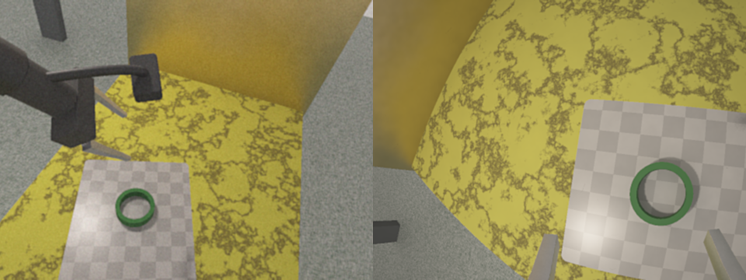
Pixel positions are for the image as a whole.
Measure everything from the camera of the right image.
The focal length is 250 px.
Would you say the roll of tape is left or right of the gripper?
right
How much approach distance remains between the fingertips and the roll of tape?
around 18.2cm
